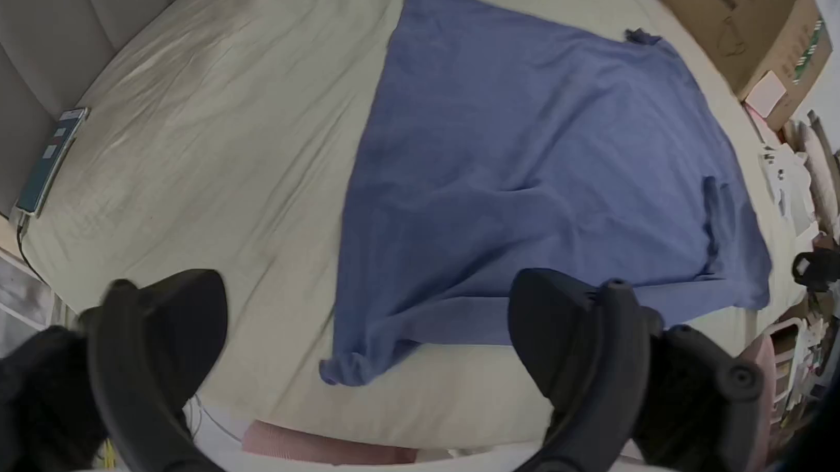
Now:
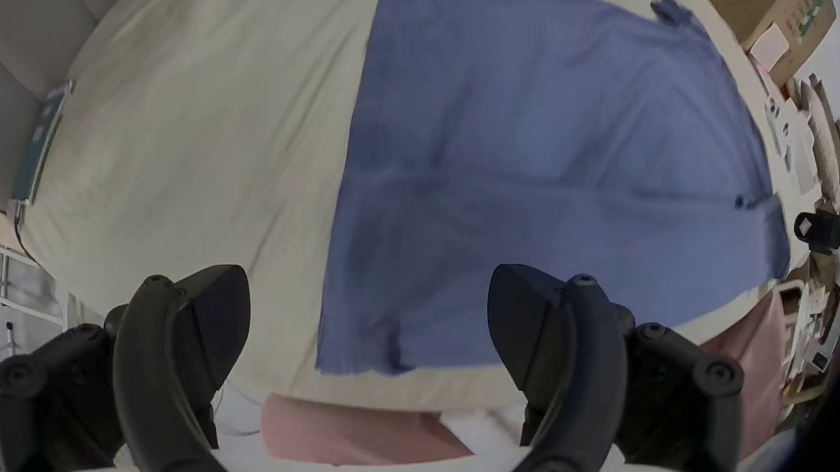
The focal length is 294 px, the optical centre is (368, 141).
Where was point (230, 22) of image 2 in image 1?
[243, 76]
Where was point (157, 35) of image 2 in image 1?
[174, 77]
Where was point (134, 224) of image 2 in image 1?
[141, 253]
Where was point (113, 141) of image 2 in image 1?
[126, 173]
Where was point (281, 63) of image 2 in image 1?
[287, 123]
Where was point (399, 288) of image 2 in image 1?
[378, 333]
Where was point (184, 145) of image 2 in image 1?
[194, 188]
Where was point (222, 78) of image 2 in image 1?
[233, 130]
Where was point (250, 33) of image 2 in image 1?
[261, 89]
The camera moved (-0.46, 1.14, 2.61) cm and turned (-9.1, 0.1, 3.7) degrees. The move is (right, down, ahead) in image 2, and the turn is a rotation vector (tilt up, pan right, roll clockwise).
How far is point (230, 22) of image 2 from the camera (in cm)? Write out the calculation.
Match in image 1: (243, 76)
Lens distortion: too large to triangulate
Estimated depth ≈ 27.1 cm
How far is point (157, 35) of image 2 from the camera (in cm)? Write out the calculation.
Match in image 1: (174, 77)
Lens distortion: too large to triangulate
Estimated depth ≈ 27.4 cm
